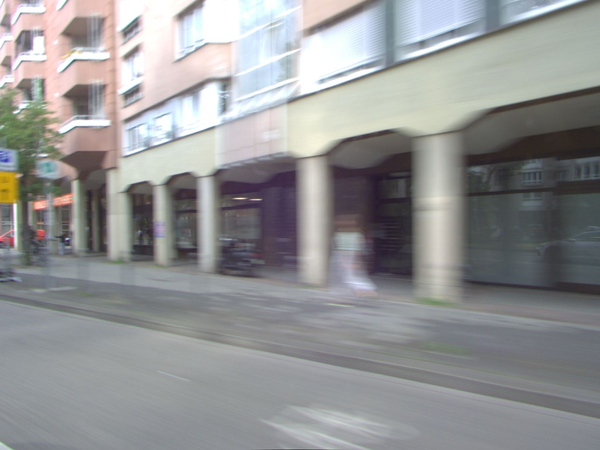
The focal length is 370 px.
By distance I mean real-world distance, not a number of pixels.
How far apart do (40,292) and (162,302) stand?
3.68 metres

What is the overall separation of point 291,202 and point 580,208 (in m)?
8.06

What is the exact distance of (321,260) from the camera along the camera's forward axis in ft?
29.7

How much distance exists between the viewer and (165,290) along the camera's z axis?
8.87 m

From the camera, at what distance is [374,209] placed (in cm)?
1118

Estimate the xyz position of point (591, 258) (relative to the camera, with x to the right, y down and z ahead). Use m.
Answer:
(6.08, 0.67, 7.73)

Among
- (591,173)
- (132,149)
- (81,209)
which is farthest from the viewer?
(81,209)

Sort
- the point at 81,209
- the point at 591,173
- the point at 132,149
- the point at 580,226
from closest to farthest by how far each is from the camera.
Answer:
1. the point at 580,226
2. the point at 591,173
3. the point at 132,149
4. the point at 81,209

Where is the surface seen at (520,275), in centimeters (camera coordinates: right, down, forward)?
(511, 113, 858)

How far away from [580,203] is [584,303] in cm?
216

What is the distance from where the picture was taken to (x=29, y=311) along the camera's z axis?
24.2ft

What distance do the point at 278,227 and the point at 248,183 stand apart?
92.2 inches

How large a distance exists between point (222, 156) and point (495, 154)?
24.8 feet

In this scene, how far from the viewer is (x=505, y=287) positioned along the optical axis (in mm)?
8749

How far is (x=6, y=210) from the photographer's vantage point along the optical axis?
43677mm

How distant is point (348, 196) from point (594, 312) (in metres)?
6.53

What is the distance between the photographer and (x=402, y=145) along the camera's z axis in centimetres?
915

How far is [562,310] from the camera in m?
6.35

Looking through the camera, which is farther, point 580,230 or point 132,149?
point 132,149

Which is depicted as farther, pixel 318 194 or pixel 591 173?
pixel 591 173

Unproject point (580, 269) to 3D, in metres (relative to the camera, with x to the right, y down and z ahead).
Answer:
(5.94, 0.92, 7.84)

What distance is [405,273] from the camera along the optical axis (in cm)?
1094

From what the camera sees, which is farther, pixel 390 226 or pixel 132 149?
pixel 132 149
